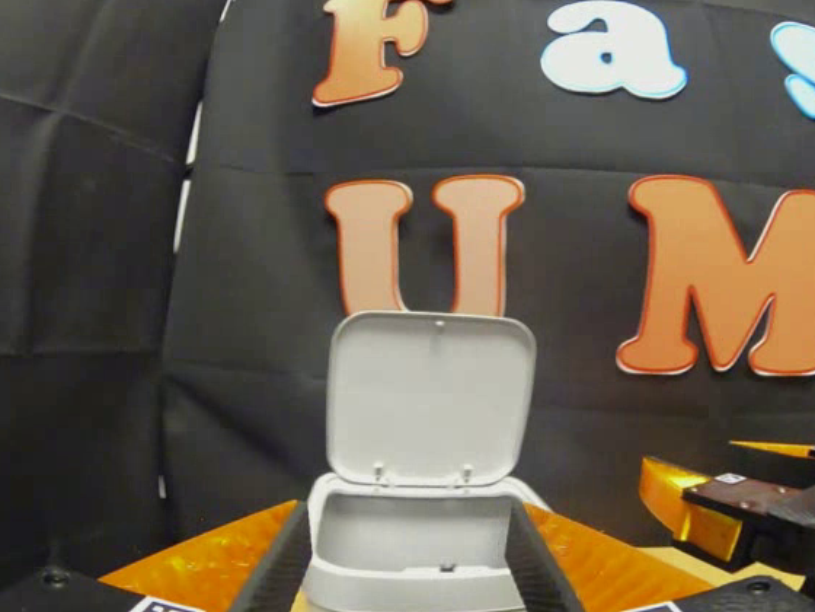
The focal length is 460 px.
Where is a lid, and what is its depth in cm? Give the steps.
Location: (428, 369)
Edges: (328, 396), (529, 403)
Span in pixels = √((529 − 328)² + (403 − 396)²) = 201 px
Physical span ≈ 22.1 cm
Depth = focal length × physical span ÷ span in pixels = 460 × 22.1 ÷ 201 = 50.6 cm
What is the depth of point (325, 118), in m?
0.877
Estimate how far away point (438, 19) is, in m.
0.817
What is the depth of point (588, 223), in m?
0.679
